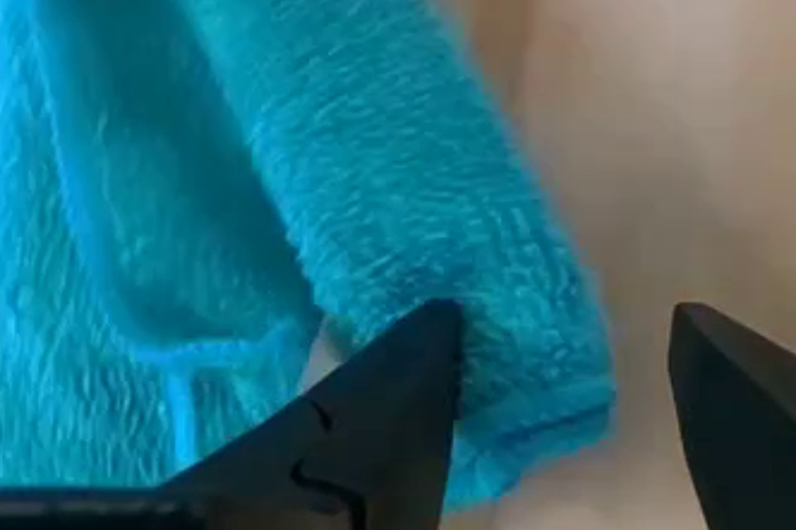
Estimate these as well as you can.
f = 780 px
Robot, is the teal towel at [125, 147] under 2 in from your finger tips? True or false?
false
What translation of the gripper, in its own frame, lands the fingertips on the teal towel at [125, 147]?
left by 2.9 in, up by 0.8 in, forward by 1.0 in
